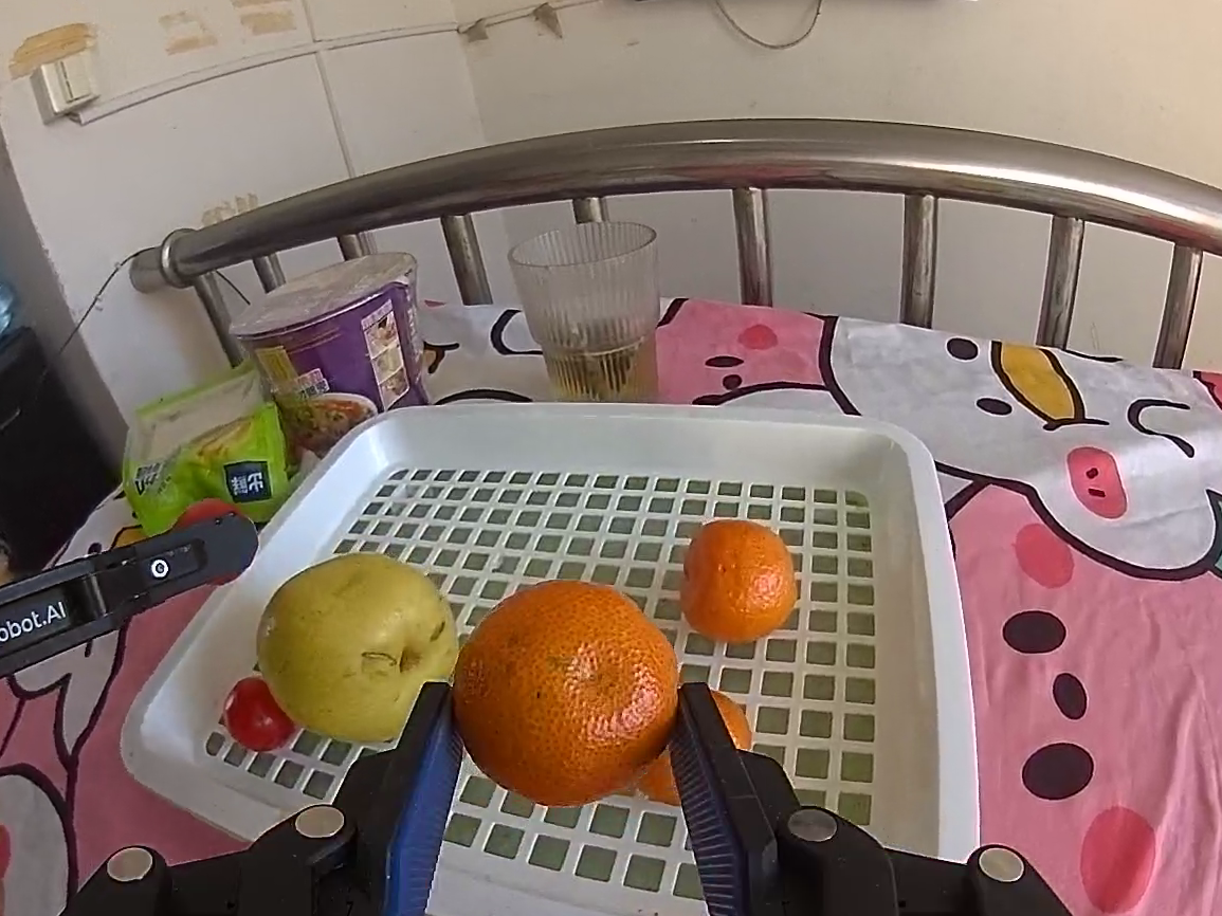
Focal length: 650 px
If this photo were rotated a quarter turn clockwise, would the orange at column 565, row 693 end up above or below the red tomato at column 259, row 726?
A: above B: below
B

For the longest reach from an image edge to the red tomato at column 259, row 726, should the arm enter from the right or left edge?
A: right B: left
A

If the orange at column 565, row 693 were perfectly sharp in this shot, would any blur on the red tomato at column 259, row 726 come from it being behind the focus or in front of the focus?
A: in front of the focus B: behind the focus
B

